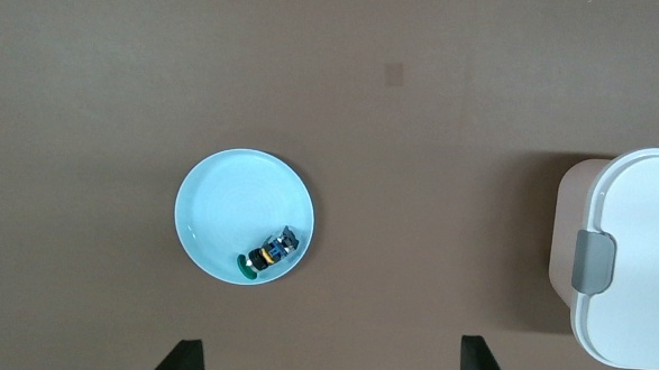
Prompt: left or right of the gripper, the box at [646, 244]? Reply in plain English.
Response: With respect to the fingers, the box at [646, 244] is located on the right.

Prompt: How far forward of the tool tip is the box at [646, 244], along the tool axis? Reply in plain English.
Response: Projected onto the approach axis, the distance from the fingertips to the box at [646, 244] comes to 0.265 metres.

